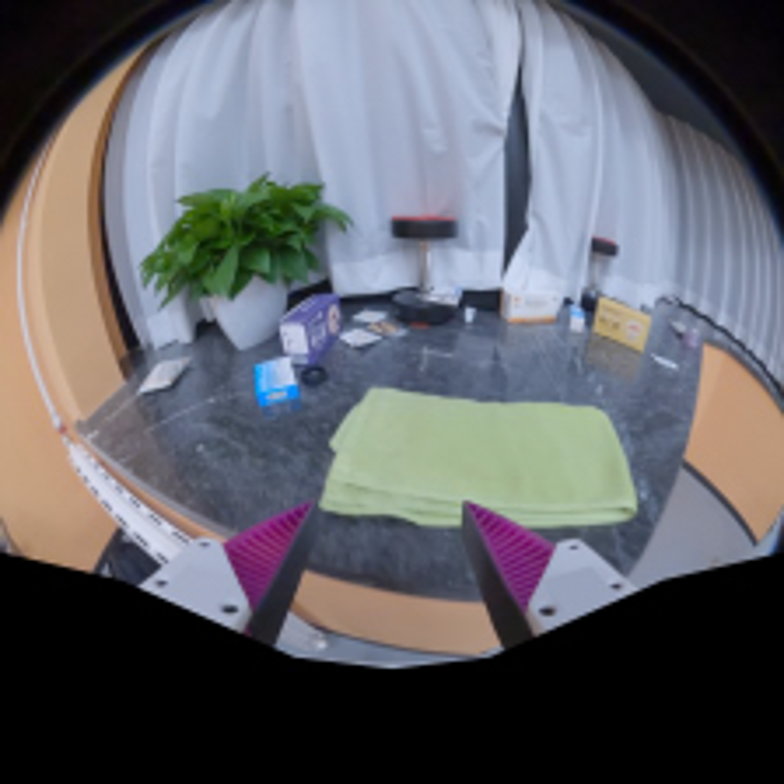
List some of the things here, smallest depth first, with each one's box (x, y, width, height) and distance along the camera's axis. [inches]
green folded towel: [322, 388, 315, 140]; 14.3 in
potted green plant: [140, 175, 210, 175]; 18.0 in
tissue box: [256, 357, 45, 49]; 20.3 in
black round object: [301, 364, 28, 21]; 21.7 in
small white packet: [136, 357, 53, 39]; 22.4 in
purple box: [280, 294, 63, 70]; 22.6 in
black round object: [392, 217, 66, 25]; 24.1 in
yellow box: [592, 298, 59, 56]; 25.0 in
small white packet: [340, 329, 42, 17]; 27.2 in
black round object: [392, 290, 66, 36]; 28.5 in
black table lamp: [392, 217, 66, 109]; 28.5 in
small white packet: [420, 287, 42, 21]; 28.6 in
black round object: [592, 238, 28, 18]; 29.1 in
tissue box: [500, 290, 64, 32]; 29.3 in
black round object: [581, 290, 17, 25]; 34.3 in

